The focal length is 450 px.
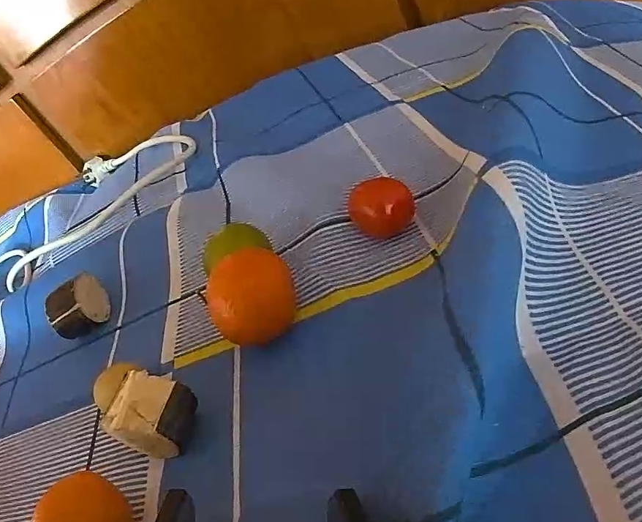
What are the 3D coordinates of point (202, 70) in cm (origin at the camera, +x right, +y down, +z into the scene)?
(-11.2, -20.3, 42.5)

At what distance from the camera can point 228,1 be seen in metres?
0.388

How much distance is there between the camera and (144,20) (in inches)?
14.89

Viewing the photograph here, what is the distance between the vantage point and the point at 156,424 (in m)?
0.143

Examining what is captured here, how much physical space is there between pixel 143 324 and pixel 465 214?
0.571 ft

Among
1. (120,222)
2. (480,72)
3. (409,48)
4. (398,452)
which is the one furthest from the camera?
(409,48)

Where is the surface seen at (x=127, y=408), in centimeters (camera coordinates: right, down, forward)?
(-7.0, 5.2, 14.6)

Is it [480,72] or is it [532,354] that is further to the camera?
[480,72]

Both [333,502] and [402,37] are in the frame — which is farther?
[402,37]

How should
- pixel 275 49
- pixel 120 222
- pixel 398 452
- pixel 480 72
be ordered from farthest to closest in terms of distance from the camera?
1. pixel 275 49
2. pixel 120 222
3. pixel 480 72
4. pixel 398 452

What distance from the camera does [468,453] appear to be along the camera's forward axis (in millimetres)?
114

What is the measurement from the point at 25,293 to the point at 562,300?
34.7 cm

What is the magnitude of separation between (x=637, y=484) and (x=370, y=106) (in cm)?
28.1

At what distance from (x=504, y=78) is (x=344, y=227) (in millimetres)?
139

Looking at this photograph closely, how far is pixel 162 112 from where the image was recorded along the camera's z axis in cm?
44.2

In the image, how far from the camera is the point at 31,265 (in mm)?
332

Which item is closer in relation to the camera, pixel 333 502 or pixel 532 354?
pixel 333 502

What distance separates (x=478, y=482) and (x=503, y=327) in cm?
4.8

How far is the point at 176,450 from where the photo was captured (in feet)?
0.492

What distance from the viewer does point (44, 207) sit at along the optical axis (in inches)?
16.42

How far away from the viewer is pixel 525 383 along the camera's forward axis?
4.92 inches

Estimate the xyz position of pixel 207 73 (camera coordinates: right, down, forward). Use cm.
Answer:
(-10.7, -19.9, 42.7)

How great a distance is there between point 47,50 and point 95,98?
79 mm
